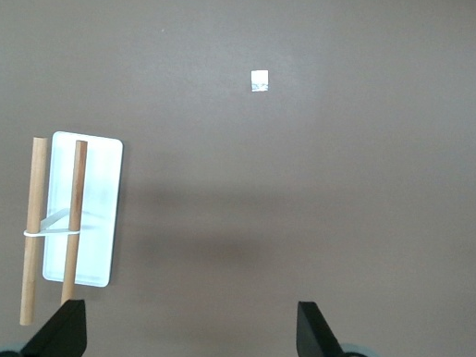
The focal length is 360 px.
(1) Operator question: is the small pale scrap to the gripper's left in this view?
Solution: No.
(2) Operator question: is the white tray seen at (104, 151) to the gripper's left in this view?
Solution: Yes.
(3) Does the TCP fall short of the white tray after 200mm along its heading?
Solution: Yes.
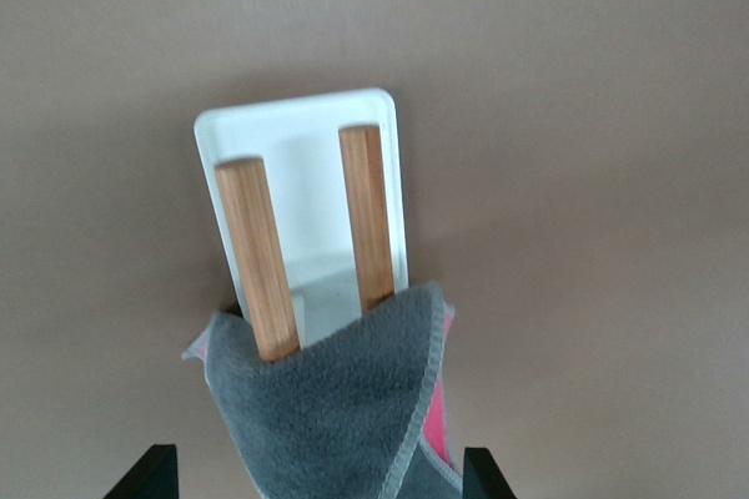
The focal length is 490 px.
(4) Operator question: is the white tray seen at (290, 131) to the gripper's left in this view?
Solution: Yes.
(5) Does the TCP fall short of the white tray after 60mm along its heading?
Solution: Yes.
